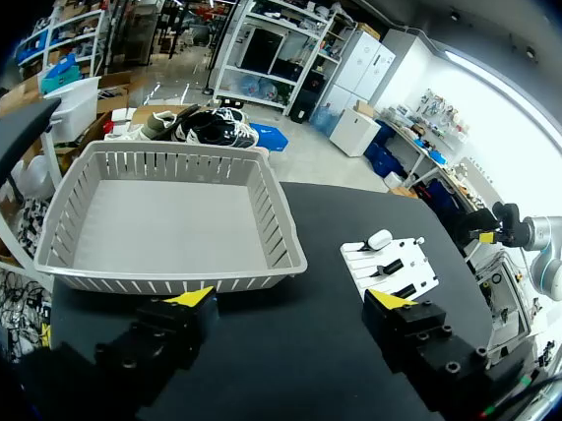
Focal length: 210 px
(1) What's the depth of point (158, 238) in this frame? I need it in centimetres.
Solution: 27.1cm
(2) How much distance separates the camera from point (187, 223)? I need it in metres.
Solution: 0.309m
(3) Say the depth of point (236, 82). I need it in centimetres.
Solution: 262.2cm
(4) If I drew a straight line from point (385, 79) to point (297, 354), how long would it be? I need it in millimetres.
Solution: 3992mm
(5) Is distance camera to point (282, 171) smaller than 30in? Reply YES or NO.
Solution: NO
